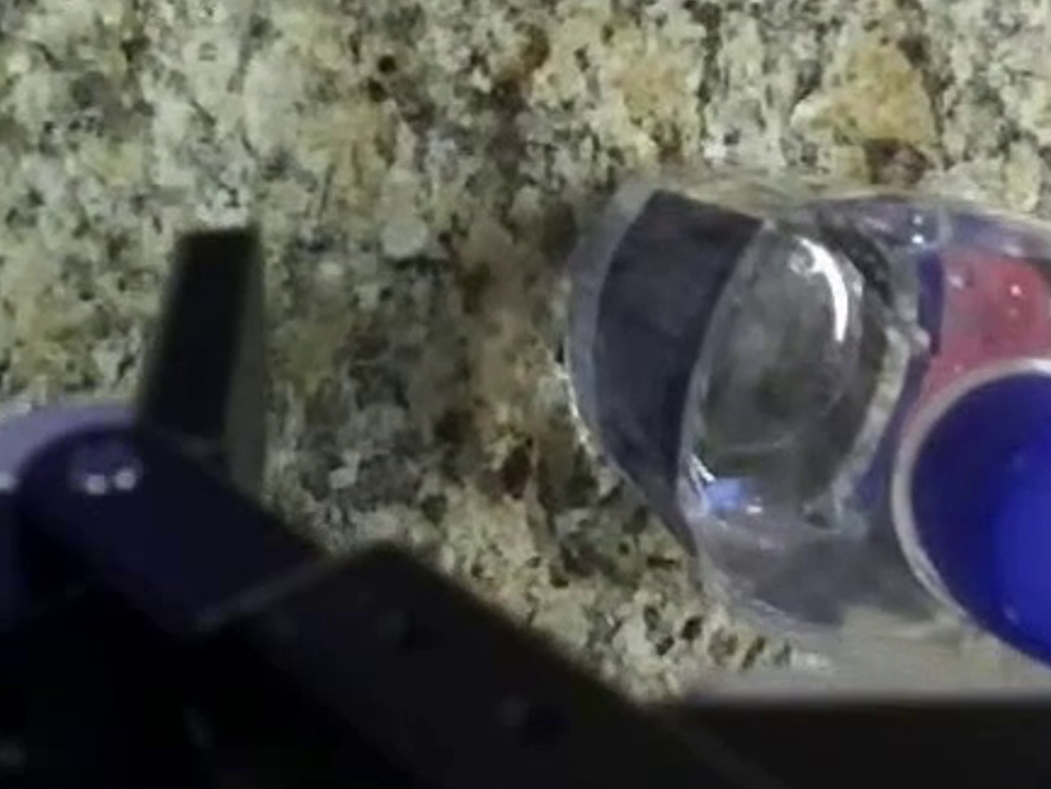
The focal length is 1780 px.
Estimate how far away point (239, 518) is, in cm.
11.2
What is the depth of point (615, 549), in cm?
36.5
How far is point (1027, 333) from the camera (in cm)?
22.1
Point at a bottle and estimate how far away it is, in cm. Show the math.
Location: (872, 365)
Edge pixels: (884, 641), (916, 198)
Apparent span = sqrt((916 - 884)^2 + (641 - 198)^2) = 444 px
Physical span: about 5.9 cm
Depth = focal length * physical span / apparent span = 1780 * 5.9 / 444 = 23.7 cm
